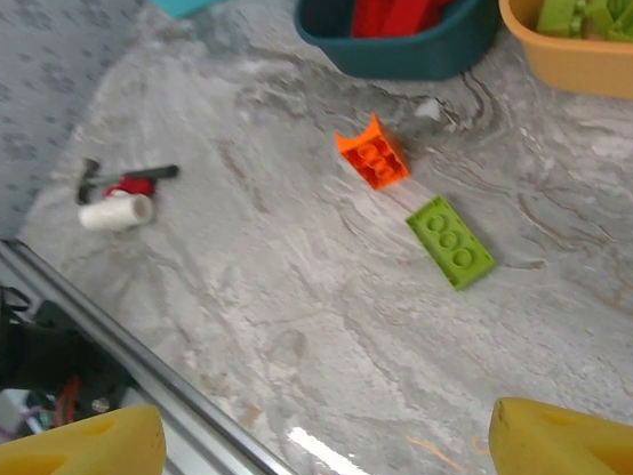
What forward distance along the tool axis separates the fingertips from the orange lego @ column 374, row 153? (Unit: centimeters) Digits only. 24.6
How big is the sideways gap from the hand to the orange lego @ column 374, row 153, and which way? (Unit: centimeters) 3.7 right
